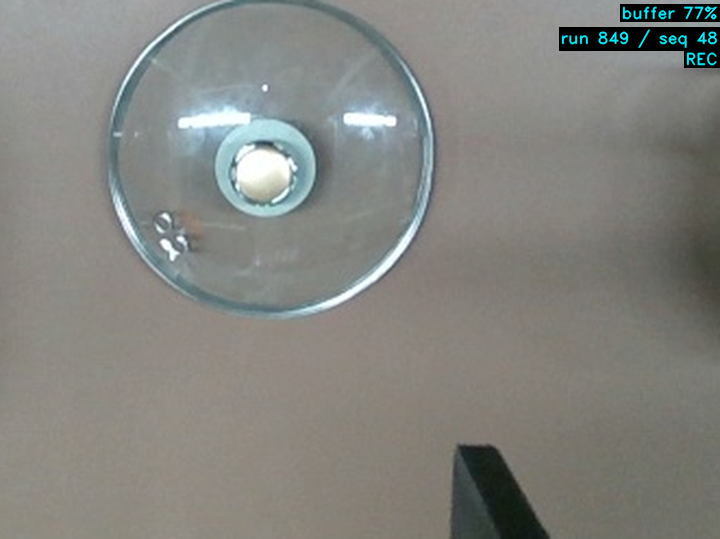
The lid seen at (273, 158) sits forty-one centimetres from the gripper's fingertips.
